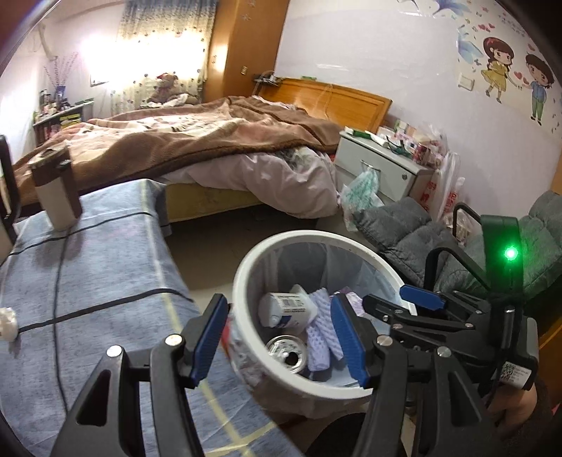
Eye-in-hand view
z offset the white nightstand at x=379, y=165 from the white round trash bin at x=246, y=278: 514 millimeters
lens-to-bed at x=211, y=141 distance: 669 millimeters
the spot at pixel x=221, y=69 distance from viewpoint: 1573 millimeters
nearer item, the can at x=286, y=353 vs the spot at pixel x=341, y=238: the can at x=286, y=353
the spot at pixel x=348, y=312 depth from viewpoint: 97 millimeters
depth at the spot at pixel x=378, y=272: 307 millimeters
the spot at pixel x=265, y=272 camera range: 296 millimeters
